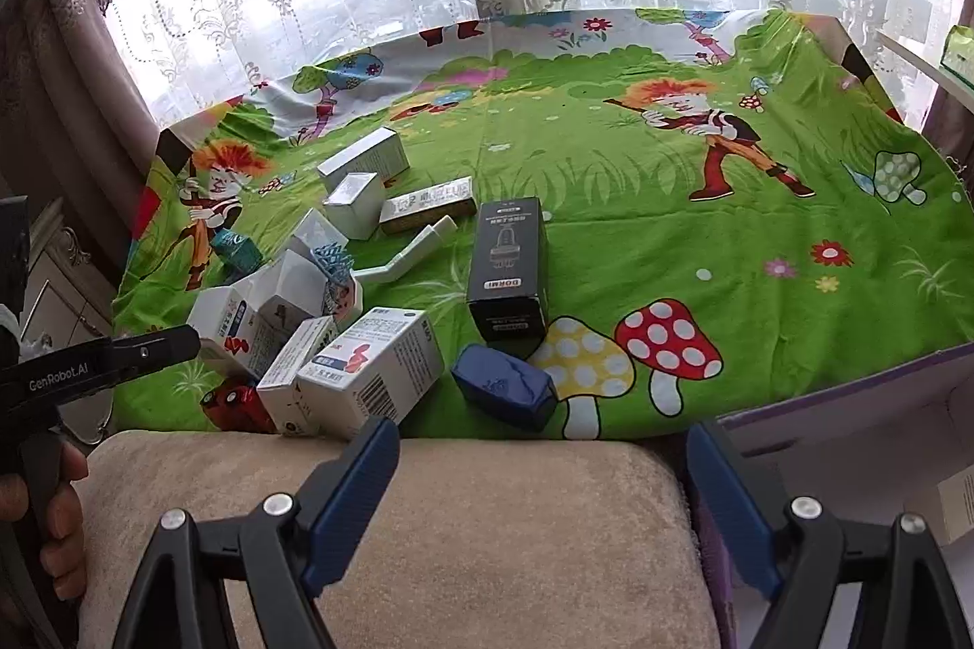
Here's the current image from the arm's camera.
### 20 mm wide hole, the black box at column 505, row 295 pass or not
no

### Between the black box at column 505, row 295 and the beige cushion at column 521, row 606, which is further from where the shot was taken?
black box

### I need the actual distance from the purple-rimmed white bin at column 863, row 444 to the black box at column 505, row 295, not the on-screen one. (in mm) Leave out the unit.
270

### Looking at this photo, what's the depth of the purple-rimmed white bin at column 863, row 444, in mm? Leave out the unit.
222

